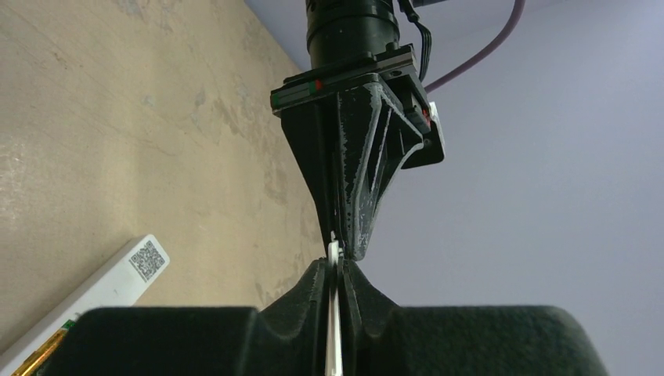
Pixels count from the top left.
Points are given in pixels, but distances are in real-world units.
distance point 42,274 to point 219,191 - 9 inches
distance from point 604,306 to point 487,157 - 14 inches
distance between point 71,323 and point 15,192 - 11 inches
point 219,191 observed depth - 18 inches
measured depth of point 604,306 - 24 inches
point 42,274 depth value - 9 inches
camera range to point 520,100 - 30 inches
